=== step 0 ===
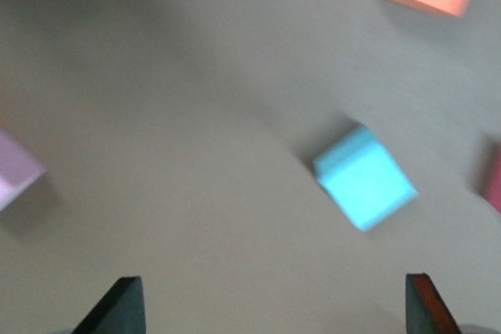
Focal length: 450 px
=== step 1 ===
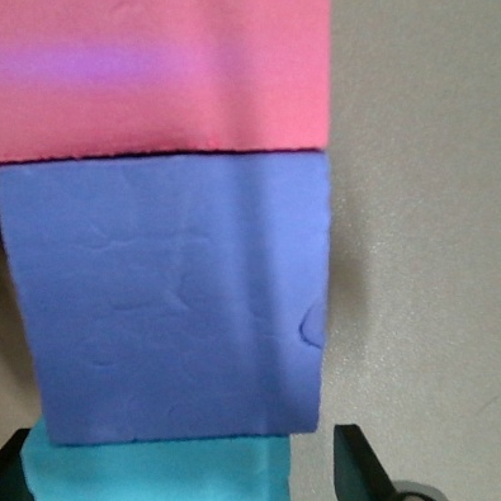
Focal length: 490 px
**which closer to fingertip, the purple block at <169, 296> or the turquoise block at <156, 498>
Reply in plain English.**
Comparing the purple block at <169, 296> with the turquoise block at <156, 498>, the fingertips are nearer to the turquoise block.

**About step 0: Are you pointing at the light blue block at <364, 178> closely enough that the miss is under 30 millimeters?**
no

